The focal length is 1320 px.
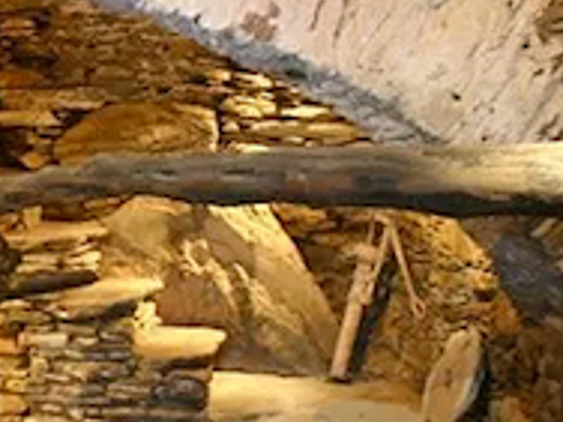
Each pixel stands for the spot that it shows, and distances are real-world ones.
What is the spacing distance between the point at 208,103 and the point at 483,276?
5.75ft

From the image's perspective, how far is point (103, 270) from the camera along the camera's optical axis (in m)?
7.34

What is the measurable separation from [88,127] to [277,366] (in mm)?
1762

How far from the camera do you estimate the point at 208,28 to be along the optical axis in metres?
2.89

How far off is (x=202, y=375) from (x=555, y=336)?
3.58 metres

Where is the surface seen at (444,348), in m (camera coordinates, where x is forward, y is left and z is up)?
(7.02, -0.84, -0.72)

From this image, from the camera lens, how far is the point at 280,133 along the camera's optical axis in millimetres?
7236

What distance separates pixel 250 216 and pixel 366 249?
0.70m

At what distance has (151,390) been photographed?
671cm

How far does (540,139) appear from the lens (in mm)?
2728

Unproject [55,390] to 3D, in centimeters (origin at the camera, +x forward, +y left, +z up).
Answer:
(675, 117, -94)

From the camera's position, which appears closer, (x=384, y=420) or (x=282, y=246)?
(x=384, y=420)

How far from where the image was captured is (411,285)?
752 centimetres

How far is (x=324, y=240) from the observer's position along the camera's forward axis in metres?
8.12

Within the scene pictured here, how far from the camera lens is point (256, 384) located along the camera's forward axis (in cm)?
734

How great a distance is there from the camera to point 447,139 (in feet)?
9.06

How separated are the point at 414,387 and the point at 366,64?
476cm

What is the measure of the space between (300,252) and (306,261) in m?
0.07

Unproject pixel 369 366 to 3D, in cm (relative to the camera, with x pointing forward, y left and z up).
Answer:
(771, -50, -90)
